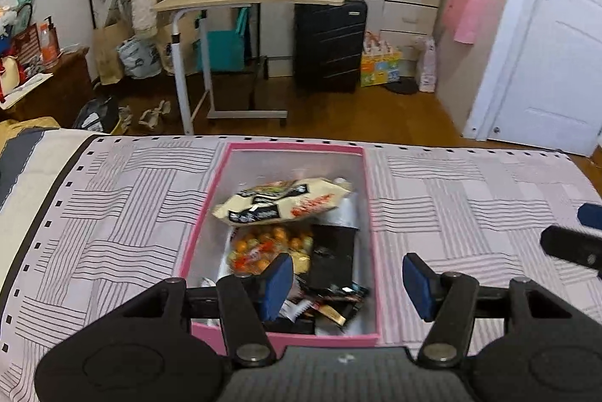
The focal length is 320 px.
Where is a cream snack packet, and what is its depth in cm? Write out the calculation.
Position in the image: (283, 201)
Edges: (213, 214), (351, 191)
Size in the image = √((351 − 213)² + (214 − 191)²) = 140 px
Physical size ≈ 17.3 cm
Depth = focal length × physical size / size in the image = 320 × 17.3 / 140 = 39.5 cm
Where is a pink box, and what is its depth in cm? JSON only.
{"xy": [200, 221], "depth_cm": 35.5}
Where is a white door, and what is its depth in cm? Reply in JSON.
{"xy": [575, 50], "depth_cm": 115.3}
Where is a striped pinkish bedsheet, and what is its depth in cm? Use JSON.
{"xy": [490, 221], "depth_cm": 52.4}
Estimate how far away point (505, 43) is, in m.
1.182
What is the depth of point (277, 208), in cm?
37.8
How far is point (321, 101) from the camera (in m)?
1.646
